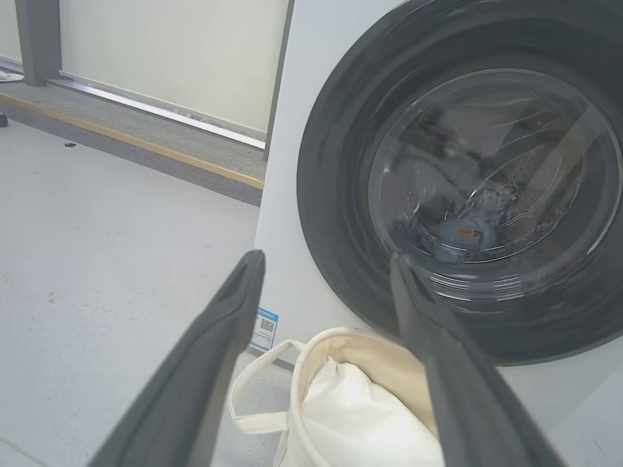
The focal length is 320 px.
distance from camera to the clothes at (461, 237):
51 centimetres
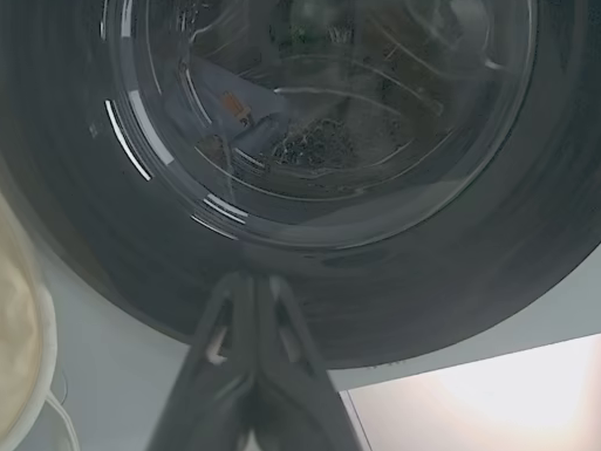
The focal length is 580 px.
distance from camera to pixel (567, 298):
48 centimetres
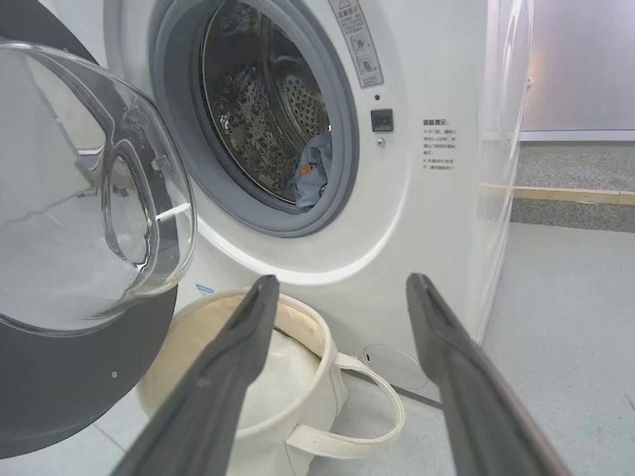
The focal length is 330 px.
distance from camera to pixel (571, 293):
68 centimetres
